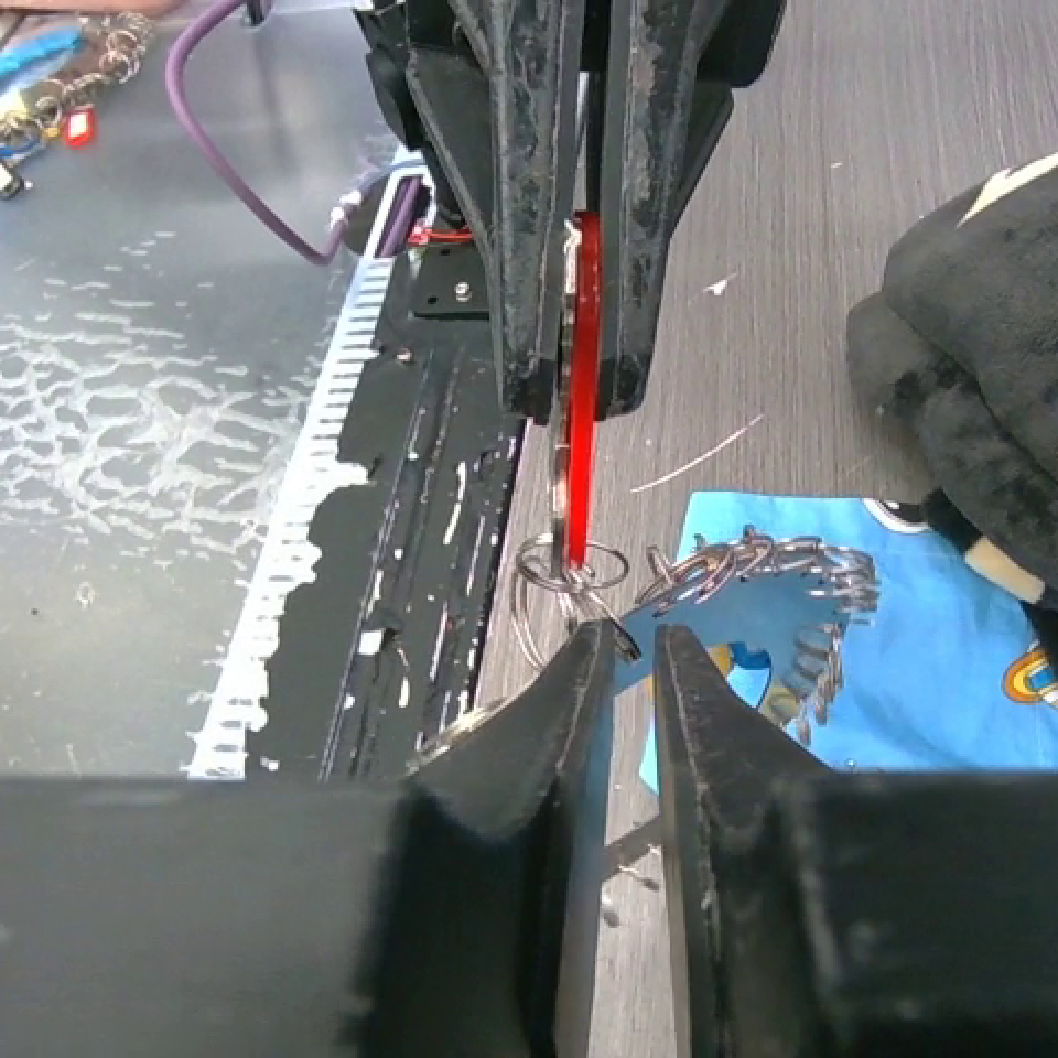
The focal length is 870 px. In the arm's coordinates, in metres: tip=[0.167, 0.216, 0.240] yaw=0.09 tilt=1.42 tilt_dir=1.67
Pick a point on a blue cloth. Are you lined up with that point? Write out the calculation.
Blue cloth: at (948, 688)
Where the gripper would land, going straight down: (694, 878)
Offset right in the picture ≈ 0.111 m
Offset up in the picture ≈ 0.073 m
Picture right, in the arm's axes = (cos(yaw), sin(yaw)) = (cos(0.09), sin(0.09)) = (0.996, 0.090)
Picture up, in the arm's axes = (-sin(yaw), cos(yaw)) = (-0.090, 0.996)
Move = offset right * picture right + offset up * picture up = 0.111 * (0.996, 0.090) + 0.073 * (-0.090, 0.996) = (0.104, 0.083) m
Target = tip + move = (0.167, 0.216) + (0.104, 0.083) = (0.271, 0.299) m
Distance to move = sqrt(0.104^2 + 0.083^2) = 0.133 m
Lined up (within 0.02 m)? 0.133 >= 0.02, so no
